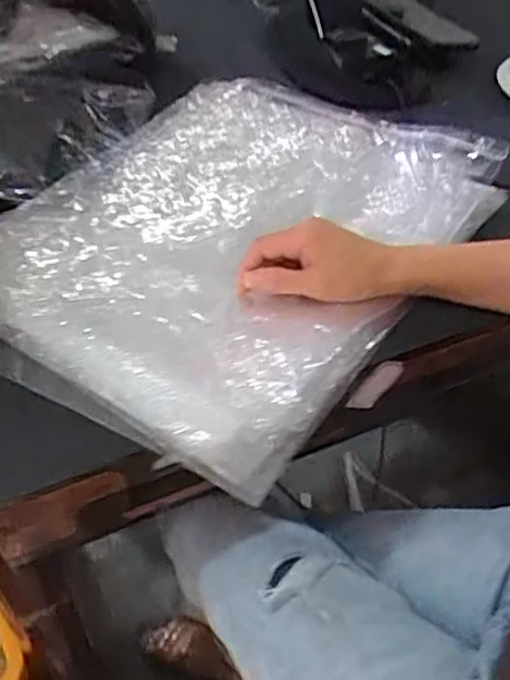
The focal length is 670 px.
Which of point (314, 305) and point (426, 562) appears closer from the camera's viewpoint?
point (314, 305)

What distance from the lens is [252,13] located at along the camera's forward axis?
39.95 inches

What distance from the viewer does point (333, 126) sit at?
67.1 cm

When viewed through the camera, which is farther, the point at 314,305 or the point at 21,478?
the point at 314,305

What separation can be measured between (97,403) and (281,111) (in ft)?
1.345

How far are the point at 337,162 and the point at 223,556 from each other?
38.2cm

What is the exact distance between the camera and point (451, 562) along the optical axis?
599 mm

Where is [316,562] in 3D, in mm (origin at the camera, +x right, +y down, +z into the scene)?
(54, 195, 589)

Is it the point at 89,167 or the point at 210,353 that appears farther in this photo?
the point at 89,167

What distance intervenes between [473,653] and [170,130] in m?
0.543

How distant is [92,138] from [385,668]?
522mm

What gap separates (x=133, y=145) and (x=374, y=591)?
1.542ft

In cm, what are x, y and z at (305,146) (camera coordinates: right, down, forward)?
(4.9, -19.0, 65.8)

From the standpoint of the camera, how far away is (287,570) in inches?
22.72

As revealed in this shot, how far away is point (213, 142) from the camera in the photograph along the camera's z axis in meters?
0.667

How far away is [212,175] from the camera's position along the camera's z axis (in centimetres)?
63.2

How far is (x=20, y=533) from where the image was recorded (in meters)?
0.490

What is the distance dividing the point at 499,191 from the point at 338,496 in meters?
0.810

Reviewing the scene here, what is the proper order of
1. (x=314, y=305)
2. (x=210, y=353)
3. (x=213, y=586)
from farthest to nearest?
(x=213, y=586) > (x=314, y=305) > (x=210, y=353)

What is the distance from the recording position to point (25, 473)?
425 millimetres

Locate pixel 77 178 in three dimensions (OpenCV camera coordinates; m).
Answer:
(-0.158, -0.144, 0.591)

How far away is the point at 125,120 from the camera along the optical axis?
0.666m

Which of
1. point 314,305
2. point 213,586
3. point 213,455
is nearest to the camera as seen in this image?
point 213,455
